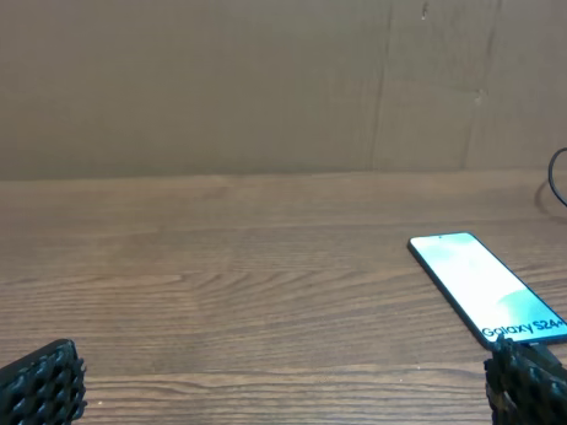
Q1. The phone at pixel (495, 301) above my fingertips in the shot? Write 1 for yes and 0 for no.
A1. 1.

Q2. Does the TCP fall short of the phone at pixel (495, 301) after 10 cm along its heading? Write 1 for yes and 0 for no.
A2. 1

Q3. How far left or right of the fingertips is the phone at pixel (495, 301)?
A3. Right by 0.195 m.

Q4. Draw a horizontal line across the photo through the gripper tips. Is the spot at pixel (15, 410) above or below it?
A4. Below.

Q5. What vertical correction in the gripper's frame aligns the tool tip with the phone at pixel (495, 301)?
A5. Down by 0.143 m.

